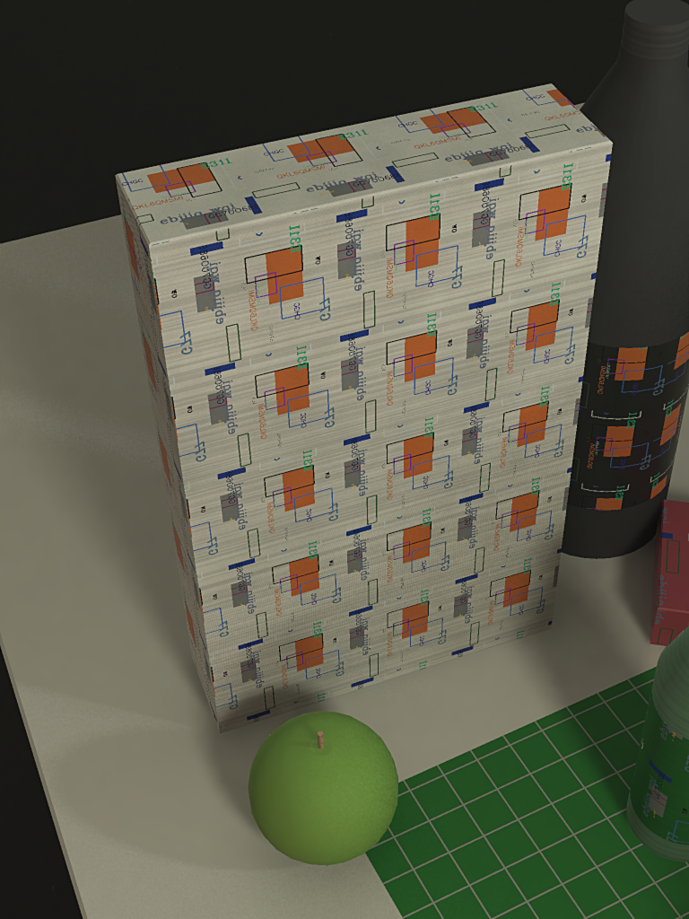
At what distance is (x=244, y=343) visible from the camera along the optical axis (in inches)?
21.06

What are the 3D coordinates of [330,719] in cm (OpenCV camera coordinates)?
(-0.6, 12.1, 62.6)

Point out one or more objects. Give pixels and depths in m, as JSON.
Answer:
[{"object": "bottle", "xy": [636, 292], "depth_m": 0.649}]

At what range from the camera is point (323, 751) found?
1.996ft

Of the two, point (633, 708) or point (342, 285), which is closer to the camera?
point (342, 285)

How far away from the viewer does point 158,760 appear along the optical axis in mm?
684

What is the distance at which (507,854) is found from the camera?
0.641 metres

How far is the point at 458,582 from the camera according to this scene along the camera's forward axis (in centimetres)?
68.4

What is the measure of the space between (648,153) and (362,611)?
0.846 ft

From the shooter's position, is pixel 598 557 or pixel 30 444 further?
pixel 30 444

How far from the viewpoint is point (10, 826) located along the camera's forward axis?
1.350 metres

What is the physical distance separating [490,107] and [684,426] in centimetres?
36.3

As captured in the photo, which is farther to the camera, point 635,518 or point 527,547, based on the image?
point 635,518

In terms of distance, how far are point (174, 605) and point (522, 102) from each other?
0.350 m

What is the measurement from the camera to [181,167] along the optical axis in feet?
1.733

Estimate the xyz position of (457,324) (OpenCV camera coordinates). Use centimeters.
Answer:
(4.8, -5.7, 56.9)

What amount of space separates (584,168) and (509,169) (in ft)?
0.114

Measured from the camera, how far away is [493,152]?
53.1cm
